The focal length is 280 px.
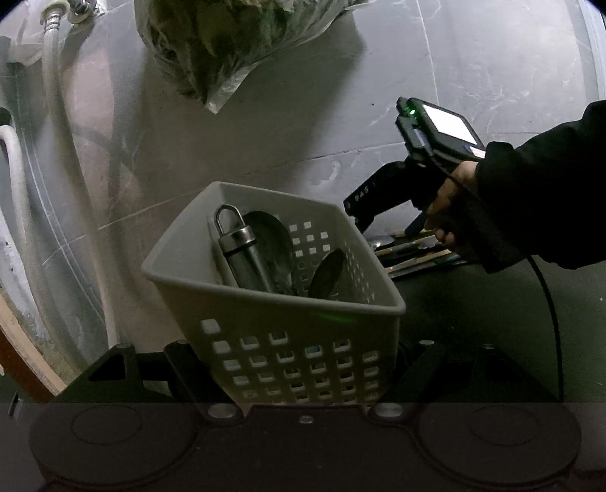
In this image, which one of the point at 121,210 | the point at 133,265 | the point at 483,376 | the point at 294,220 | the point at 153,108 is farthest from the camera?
the point at 133,265

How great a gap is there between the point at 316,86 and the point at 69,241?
42.1cm

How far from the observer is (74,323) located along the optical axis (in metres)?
0.317

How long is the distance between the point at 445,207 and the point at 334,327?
21.7cm

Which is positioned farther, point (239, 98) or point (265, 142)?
point (265, 142)

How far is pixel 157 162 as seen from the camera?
31.3cm

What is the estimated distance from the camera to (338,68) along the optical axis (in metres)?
0.307

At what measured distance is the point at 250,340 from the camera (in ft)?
0.294

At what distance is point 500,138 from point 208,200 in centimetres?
52.1

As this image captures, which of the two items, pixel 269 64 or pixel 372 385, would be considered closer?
pixel 372 385

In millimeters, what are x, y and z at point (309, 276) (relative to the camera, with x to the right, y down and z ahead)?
(2, 11, 186)

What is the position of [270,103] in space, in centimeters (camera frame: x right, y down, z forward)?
(-4.5, -19.6, 31.3)

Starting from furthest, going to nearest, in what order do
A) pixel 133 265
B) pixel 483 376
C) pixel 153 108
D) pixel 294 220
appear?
pixel 133 265 → pixel 153 108 → pixel 294 220 → pixel 483 376

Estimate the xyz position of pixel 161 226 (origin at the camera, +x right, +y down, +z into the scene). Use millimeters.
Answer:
(-199, -46, 352)

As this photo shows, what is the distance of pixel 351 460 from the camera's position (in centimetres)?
4.3

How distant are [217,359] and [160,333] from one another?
407 millimetres

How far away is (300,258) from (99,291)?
1.257 feet

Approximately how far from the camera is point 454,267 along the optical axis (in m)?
0.327

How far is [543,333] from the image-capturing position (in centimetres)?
20.1

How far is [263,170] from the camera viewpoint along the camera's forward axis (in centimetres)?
35.2

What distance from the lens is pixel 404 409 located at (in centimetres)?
5.6

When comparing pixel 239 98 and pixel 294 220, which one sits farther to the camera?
pixel 239 98

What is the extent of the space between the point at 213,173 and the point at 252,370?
0.302m
